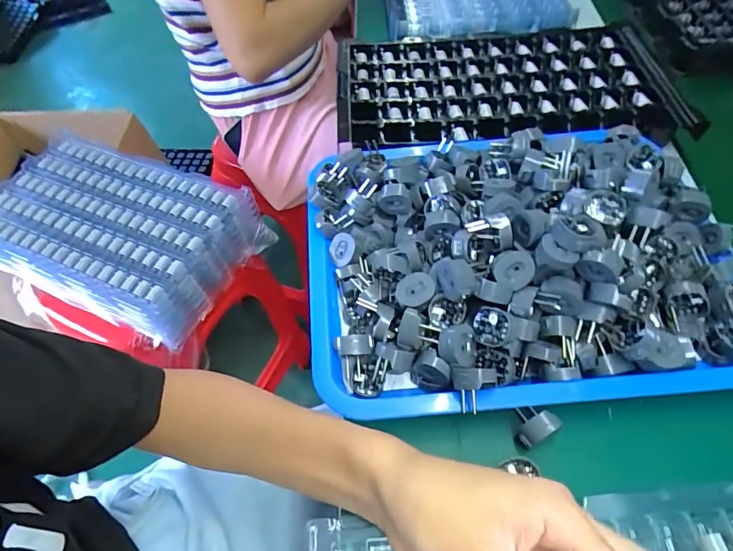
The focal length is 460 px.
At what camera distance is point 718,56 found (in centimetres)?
53.7

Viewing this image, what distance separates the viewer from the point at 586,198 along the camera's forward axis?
1.137ft

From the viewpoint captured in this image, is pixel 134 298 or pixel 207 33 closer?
pixel 134 298

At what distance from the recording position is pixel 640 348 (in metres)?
0.309

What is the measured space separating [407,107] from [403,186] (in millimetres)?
155

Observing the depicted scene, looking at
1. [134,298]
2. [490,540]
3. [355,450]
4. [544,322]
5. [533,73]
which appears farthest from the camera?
[134,298]

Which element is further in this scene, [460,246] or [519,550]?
[460,246]

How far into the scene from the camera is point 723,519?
0.864 feet

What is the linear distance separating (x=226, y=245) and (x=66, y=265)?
0.212 meters

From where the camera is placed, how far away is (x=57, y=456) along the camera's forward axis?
269 millimetres

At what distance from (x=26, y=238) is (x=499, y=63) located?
2.189 feet

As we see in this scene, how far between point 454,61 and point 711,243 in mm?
341

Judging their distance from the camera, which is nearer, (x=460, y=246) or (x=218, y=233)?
(x=460, y=246)

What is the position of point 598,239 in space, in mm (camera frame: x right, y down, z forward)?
(154, -24, 313)

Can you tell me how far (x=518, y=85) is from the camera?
0.522m

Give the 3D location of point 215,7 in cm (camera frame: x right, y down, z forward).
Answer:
(-19.4, -34.3, 58.5)

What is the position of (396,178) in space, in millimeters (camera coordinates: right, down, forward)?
(26, -83, 398)

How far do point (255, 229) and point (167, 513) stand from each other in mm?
429

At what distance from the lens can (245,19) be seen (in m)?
0.587

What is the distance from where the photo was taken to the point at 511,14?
0.605 metres

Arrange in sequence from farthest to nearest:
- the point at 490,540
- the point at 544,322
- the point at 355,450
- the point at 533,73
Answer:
1. the point at 533,73
2. the point at 544,322
3. the point at 355,450
4. the point at 490,540

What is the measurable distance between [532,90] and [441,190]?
0.212 metres

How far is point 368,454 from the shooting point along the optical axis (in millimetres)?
243
